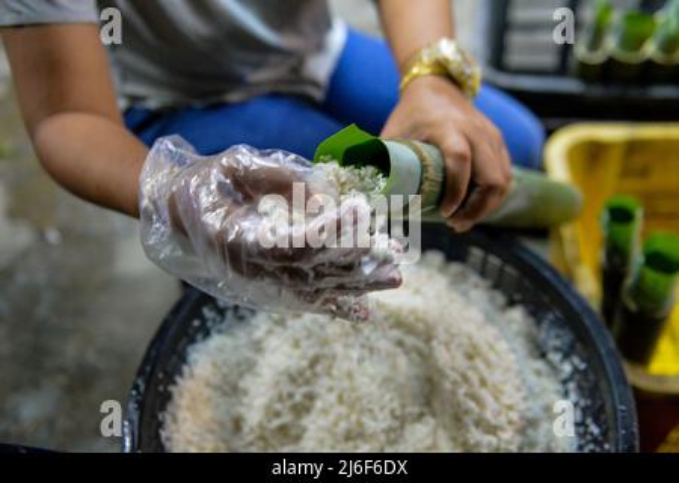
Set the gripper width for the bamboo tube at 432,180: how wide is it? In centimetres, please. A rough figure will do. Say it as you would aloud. Five centimetres
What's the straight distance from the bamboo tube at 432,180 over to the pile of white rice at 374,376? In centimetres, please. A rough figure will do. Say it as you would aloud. Twenty-two centimetres
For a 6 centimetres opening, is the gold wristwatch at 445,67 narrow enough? Yes
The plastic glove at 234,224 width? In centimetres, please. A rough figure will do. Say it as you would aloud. Eleven centimetres
